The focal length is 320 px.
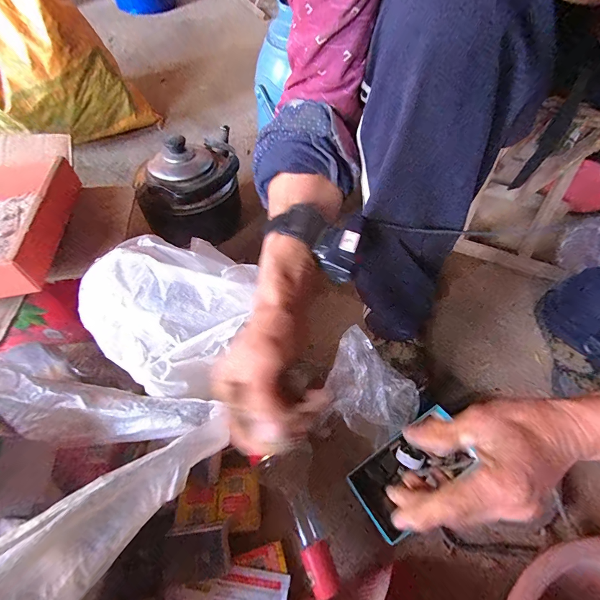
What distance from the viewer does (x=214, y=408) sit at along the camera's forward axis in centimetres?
35.2

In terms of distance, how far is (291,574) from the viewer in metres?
0.408

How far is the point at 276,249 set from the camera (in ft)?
1.040

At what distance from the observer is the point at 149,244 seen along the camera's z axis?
429mm

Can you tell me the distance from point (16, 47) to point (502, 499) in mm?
1140

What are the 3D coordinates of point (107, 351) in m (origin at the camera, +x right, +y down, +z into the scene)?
(-0.225, 0.060, 0.376)

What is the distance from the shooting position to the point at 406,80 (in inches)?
9.33

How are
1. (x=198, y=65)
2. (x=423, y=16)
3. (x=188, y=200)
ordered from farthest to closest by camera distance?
(x=198, y=65) → (x=188, y=200) → (x=423, y=16)

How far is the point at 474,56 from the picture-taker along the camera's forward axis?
0.212 metres

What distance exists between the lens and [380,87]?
0.851 feet

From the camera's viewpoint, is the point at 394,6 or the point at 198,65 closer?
the point at 394,6

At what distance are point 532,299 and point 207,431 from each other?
0.677 meters

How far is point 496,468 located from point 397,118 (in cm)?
28.1

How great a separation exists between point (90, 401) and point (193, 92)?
1.103m

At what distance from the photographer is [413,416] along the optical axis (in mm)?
477

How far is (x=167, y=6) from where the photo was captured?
55.79 inches

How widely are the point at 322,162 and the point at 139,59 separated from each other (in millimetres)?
1347

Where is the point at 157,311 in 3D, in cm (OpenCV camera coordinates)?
(-15.5, 1.3, 35.0)

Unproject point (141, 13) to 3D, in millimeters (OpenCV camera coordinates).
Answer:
(-674, -1218, 1367)

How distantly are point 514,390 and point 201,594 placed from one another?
0.560 metres

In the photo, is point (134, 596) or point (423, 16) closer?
point (423, 16)

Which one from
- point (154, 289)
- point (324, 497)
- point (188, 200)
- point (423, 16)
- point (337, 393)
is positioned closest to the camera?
point (423, 16)

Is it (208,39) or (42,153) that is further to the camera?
(208,39)
